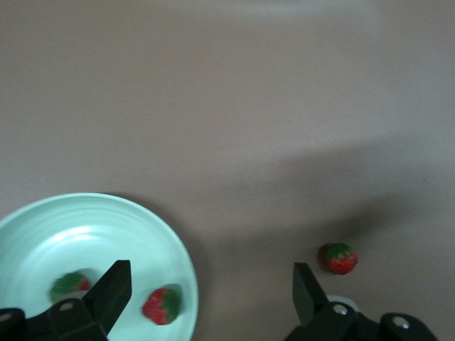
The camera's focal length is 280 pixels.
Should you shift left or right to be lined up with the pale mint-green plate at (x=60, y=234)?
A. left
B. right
A. left

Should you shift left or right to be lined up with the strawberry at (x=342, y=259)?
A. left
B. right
B. right

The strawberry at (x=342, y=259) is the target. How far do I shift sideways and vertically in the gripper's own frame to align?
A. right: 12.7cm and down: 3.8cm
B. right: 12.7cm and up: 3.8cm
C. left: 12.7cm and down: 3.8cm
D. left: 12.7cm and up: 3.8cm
A. right: 12.7cm and down: 3.8cm

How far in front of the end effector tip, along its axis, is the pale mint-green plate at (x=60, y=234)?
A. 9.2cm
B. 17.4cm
A. 9.2cm

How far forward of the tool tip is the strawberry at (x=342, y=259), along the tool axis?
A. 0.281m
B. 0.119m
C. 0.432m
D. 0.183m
B. 0.119m

